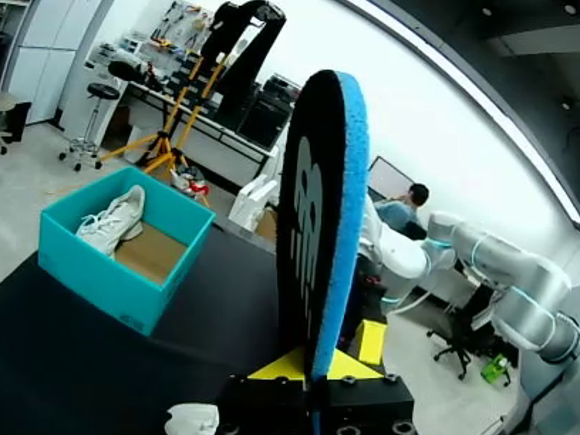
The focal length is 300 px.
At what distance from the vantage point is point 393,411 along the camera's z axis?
0.222 feet

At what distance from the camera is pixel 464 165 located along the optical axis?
311.6cm

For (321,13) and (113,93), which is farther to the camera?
(321,13)

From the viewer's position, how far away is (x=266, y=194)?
9.307 ft

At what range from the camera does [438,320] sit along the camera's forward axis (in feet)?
11.314

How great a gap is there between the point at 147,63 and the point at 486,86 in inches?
139.65

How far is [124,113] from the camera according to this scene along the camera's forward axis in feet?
9.390

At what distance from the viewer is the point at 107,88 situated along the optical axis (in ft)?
6.671

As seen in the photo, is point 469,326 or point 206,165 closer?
point 469,326

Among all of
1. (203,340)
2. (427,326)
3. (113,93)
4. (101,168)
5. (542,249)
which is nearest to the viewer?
(203,340)

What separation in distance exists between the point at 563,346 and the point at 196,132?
134.51 inches

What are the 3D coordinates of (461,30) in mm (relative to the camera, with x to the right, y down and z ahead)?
(1674, -1949, 2254)

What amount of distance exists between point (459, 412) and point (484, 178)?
272.1cm

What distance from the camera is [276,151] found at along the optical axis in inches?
116.97

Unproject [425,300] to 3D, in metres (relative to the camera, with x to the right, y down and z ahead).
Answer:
(1.905, 1.172, 3.821)

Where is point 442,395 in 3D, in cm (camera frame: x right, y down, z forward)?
(130.7, 156.1, 203.8)

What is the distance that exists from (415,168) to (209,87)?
7.622ft

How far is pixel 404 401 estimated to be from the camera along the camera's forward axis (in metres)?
0.067

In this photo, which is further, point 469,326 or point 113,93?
point 469,326

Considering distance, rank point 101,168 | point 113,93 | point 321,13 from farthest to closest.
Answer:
point 321,13 > point 101,168 > point 113,93

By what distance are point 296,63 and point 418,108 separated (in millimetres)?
1408

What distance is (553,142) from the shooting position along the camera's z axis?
253.3 cm

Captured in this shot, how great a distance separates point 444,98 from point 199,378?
3475mm
